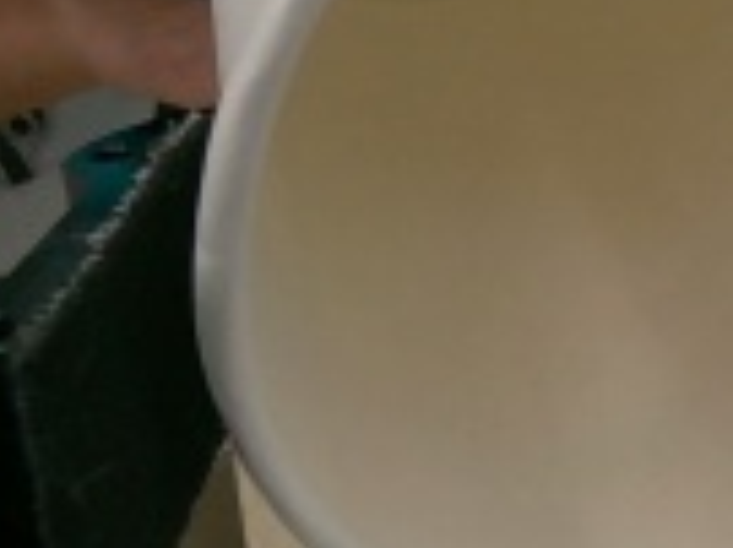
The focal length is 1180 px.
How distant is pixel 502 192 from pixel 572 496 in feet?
0.144

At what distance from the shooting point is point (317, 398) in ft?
0.311

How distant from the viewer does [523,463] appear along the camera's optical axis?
106mm

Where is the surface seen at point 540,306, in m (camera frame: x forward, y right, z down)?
(0.125, 0.019, 0.003)

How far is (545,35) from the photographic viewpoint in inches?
6.21

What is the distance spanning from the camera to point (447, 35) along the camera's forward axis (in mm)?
162

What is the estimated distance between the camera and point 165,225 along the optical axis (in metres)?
0.095

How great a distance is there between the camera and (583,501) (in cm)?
10.6

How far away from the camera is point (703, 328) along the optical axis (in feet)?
0.400

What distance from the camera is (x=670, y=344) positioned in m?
0.122

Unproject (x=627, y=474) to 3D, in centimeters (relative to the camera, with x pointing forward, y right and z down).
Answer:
(11.0, 2.5, 1.9)

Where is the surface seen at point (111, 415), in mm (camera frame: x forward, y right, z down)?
(86, -17, 10)

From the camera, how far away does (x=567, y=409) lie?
114 millimetres
